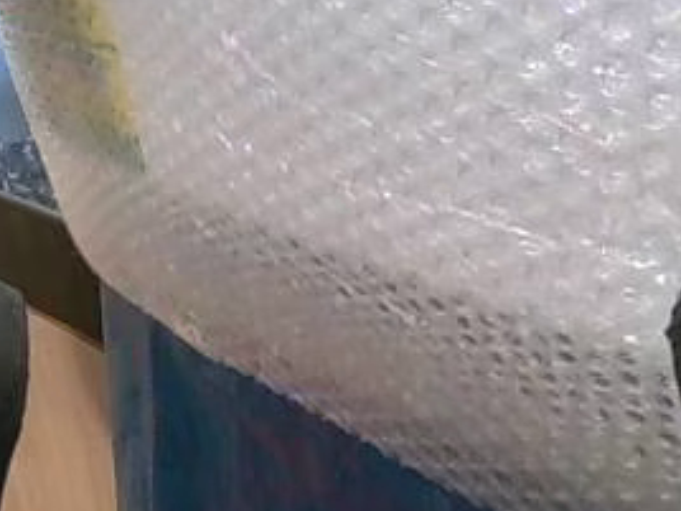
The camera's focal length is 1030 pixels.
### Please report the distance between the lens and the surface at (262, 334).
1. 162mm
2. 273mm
2. 273mm

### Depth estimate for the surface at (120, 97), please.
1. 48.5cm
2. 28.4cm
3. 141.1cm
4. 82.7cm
2. 28.4cm

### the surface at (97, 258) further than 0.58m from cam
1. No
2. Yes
1. No

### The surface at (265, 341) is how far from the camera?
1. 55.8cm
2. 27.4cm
2. 27.4cm

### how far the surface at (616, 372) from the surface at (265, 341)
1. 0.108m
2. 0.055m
1. 0.108m

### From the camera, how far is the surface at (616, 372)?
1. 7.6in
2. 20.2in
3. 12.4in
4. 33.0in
1. 7.6in

